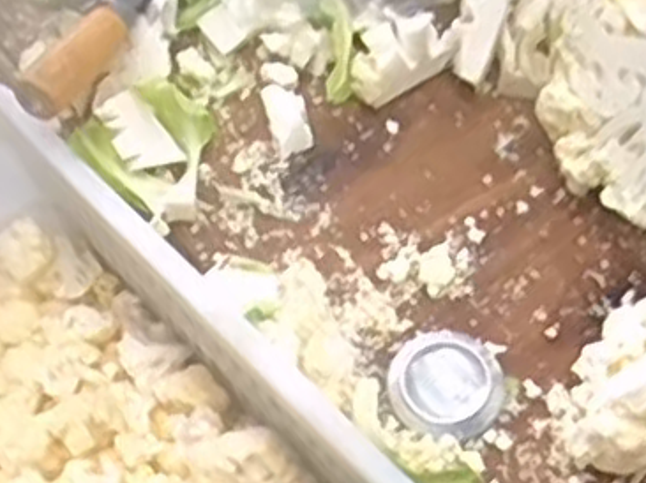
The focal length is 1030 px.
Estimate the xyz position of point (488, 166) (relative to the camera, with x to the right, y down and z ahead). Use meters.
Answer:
(0.104, -0.047, 0.651)

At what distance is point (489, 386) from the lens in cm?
56.0

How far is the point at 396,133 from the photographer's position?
669 mm

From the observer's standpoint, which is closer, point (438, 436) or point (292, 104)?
point (438, 436)

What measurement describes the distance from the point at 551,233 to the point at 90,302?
358mm

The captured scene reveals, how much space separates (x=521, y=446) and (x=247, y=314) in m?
0.166

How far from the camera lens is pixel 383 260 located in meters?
0.616

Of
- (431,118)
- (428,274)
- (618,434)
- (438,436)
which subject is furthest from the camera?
(431,118)

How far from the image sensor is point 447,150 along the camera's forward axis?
26.00 inches

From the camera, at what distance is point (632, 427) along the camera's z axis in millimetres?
492

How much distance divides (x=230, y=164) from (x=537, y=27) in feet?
0.701

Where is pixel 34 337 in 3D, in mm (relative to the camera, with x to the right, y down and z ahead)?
(-208, 70, 748)

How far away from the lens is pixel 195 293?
58.4 centimetres

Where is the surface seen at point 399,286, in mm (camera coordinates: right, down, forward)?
(45, 26, 605)

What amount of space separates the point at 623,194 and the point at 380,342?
160 millimetres

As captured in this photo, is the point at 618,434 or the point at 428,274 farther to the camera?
the point at 428,274

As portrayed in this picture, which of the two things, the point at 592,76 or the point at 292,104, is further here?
the point at 292,104

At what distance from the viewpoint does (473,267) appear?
61.0 cm

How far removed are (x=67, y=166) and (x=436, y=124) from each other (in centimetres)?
23.3

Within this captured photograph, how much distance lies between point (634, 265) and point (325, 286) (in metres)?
0.182

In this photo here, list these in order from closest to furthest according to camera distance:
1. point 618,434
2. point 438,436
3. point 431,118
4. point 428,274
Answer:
point 618,434
point 438,436
point 428,274
point 431,118

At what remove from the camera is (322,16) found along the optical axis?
69.8 cm

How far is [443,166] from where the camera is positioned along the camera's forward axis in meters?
0.655
